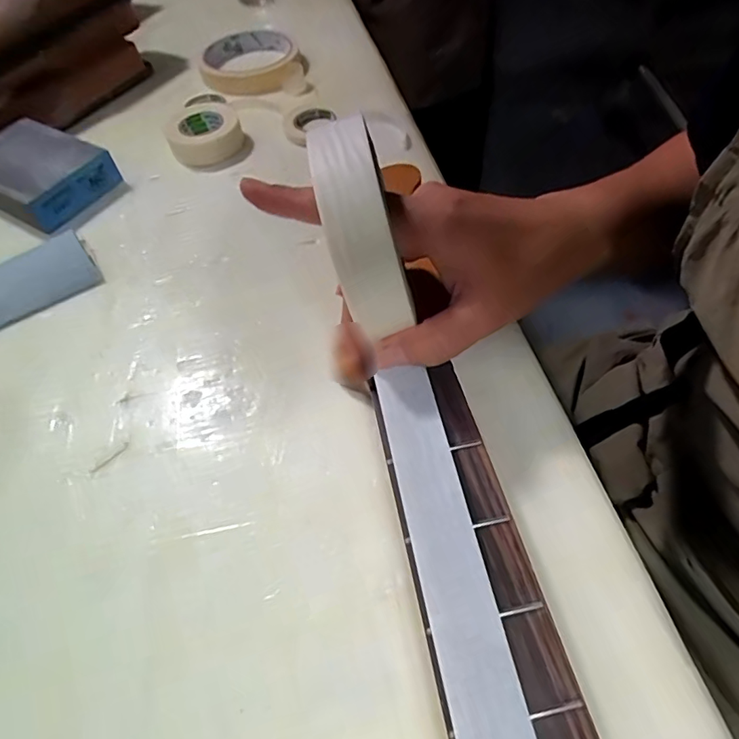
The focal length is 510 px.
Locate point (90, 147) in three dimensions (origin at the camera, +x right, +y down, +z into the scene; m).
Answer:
(-0.202, -0.161, 0.371)

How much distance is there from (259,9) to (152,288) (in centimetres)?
40.1

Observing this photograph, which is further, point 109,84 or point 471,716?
point 109,84

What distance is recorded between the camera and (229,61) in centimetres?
48.0

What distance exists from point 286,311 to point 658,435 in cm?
29.0

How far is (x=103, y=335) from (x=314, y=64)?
31.5 cm

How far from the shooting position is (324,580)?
22.0 centimetres

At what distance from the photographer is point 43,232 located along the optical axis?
0.359 m

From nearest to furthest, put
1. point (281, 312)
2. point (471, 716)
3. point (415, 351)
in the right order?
point (471, 716), point (415, 351), point (281, 312)

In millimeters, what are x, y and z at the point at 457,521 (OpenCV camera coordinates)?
(34, 58, 197)

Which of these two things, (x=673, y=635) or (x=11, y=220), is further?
(x=11, y=220)

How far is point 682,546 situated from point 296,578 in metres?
0.293

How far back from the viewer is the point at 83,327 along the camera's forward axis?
0.312m

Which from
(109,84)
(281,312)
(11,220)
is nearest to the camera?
(281,312)

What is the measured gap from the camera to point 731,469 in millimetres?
282

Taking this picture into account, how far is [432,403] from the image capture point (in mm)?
224

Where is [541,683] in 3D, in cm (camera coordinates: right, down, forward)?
(5.7, 10.4, 17.1)

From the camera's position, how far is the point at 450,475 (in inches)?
8.11

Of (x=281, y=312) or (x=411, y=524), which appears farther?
(x=281, y=312)

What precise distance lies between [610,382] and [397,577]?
32.6 cm

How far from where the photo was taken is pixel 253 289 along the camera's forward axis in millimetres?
317

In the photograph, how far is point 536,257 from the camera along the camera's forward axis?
0.223 meters

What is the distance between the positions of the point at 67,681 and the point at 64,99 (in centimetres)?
43.8
